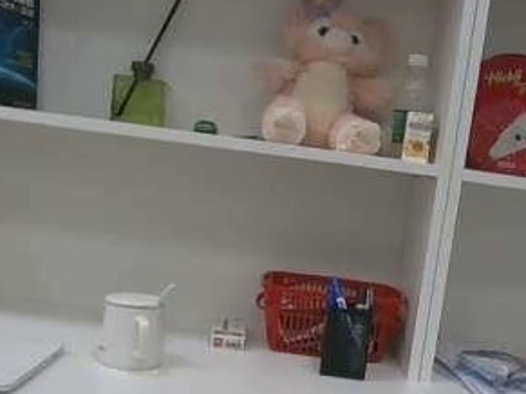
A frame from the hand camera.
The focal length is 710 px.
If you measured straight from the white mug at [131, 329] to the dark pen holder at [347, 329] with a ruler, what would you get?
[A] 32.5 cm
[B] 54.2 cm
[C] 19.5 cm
A
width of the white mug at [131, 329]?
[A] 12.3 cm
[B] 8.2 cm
B
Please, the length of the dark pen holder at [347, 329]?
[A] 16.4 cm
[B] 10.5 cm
B
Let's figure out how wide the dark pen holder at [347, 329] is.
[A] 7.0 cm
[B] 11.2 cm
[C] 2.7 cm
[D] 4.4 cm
A
